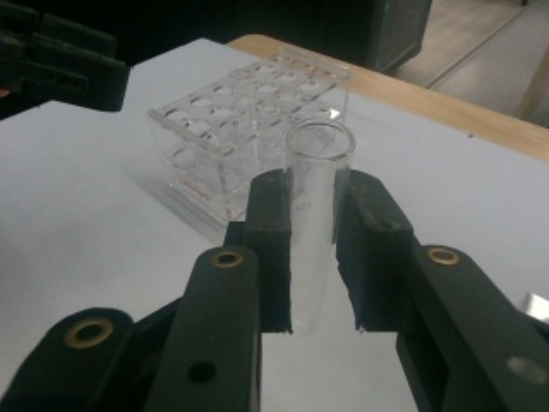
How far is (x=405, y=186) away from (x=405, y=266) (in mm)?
261

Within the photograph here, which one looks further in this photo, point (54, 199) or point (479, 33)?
point (479, 33)

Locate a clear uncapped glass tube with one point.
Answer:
[314, 213]

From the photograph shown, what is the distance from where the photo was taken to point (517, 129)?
41.3 cm

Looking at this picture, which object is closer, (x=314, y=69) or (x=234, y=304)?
(x=234, y=304)

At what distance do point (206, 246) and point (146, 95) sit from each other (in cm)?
24.7

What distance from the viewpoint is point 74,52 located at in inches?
6.58

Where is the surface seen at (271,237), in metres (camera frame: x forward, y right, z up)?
(0.078, 0.000, -0.007)

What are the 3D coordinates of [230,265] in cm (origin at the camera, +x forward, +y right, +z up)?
(7.2, -0.8, -1.1)

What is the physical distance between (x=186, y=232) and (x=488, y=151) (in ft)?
0.953

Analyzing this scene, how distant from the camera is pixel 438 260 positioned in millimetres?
73

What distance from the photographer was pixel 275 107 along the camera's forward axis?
0.288 meters

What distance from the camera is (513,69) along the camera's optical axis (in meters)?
1.984

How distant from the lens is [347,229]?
0.092 meters

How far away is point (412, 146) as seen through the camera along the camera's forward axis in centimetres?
36.1

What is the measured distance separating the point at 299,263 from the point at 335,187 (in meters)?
0.024

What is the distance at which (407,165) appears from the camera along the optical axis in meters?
0.341

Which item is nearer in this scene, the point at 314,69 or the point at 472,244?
the point at 472,244
